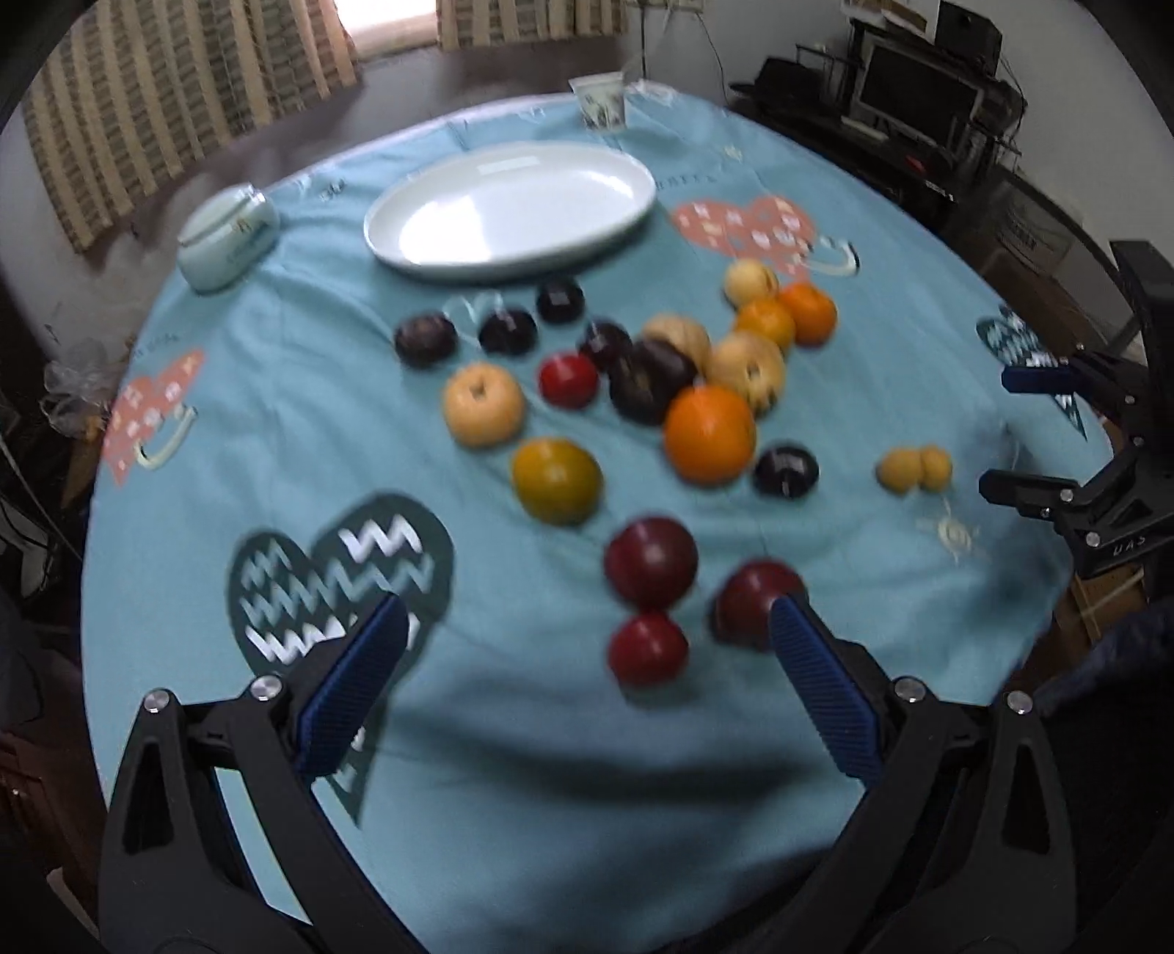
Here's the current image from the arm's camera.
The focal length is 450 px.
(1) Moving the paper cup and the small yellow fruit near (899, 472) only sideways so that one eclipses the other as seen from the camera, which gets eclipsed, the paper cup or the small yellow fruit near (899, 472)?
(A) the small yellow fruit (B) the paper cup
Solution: (B)
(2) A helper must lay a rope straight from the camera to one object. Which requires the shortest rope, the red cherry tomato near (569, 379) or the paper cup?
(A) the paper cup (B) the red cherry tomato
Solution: (B)
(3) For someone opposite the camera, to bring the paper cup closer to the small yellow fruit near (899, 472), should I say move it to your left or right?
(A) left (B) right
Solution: (A)
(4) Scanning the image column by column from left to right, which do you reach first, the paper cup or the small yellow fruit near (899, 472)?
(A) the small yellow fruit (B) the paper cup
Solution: (B)
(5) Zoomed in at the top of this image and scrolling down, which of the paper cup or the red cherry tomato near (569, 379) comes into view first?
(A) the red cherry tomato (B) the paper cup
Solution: (B)
